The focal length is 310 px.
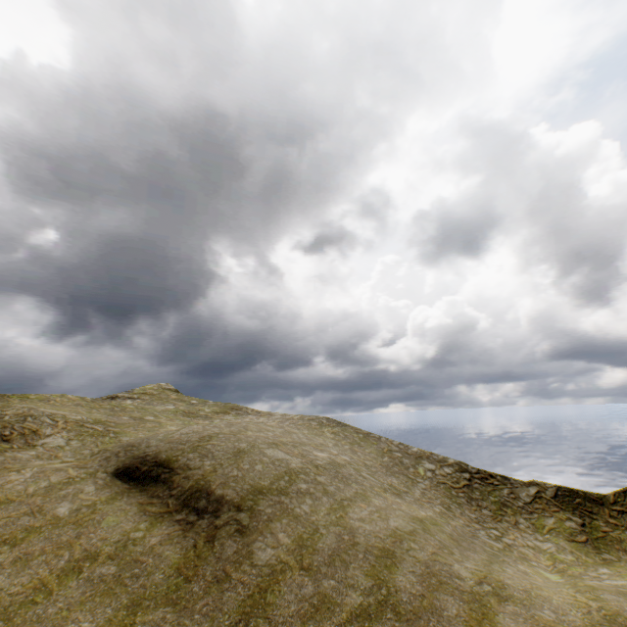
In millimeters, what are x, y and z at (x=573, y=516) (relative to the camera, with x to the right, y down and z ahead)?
(19938, 15583, 24031)

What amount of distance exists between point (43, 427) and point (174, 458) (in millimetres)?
10996

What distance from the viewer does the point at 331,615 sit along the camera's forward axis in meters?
9.34

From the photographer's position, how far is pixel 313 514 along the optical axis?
46.6 feet

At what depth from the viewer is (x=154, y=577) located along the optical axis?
416 inches

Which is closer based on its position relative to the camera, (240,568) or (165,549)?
(240,568)

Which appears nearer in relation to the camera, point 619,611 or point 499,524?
point 619,611

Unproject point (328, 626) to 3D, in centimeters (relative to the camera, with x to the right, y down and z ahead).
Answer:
(44, 902, 903)

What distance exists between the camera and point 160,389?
4916cm

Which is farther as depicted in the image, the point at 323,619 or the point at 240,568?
the point at 240,568

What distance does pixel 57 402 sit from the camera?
2919 centimetres

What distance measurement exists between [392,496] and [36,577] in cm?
1735

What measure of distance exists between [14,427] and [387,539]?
23816mm

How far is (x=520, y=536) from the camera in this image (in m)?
22.3

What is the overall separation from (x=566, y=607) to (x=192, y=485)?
15040mm

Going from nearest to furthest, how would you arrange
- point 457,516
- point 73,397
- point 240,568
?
1. point 240,568
2. point 457,516
3. point 73,397

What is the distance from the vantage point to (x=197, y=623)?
907 centimetres

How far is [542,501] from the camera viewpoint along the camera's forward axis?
2567 cm

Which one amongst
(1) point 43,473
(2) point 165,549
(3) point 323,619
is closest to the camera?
(3) point 323,619

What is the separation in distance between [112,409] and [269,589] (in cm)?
2797

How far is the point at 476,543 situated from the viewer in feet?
59.4

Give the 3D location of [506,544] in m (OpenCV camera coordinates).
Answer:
(12.77, 15.31, 20.80)

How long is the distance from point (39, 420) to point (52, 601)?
16426 mm
